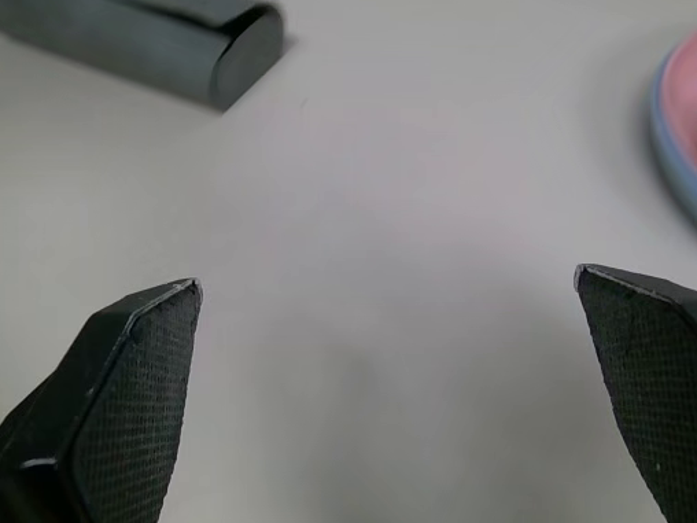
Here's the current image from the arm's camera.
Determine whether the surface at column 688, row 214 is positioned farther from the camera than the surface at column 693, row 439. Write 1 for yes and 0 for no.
1
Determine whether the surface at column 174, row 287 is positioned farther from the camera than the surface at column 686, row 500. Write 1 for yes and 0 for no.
1
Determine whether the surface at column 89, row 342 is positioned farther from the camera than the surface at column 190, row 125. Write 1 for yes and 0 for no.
0
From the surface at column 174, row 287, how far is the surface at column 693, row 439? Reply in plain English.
Roughly 79mm in a straight line.
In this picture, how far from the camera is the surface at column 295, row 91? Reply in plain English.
271mm from the camera.
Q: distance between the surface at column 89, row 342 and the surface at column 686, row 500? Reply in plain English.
About 79mm apart.
